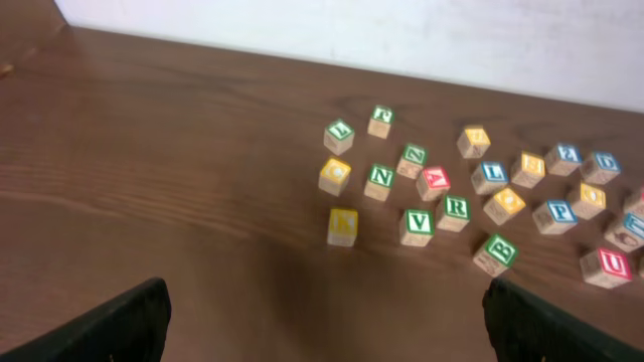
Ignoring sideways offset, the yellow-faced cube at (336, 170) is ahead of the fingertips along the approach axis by 29.7cm.
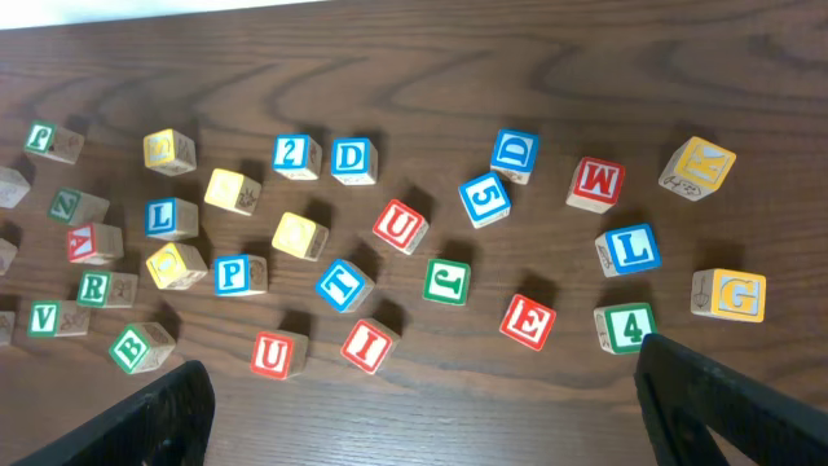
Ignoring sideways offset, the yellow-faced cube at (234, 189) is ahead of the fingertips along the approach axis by 26.0cm.
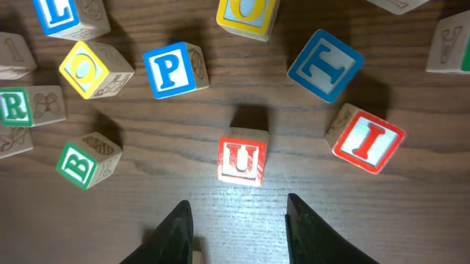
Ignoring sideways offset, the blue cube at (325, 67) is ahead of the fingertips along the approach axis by 6.1cm.
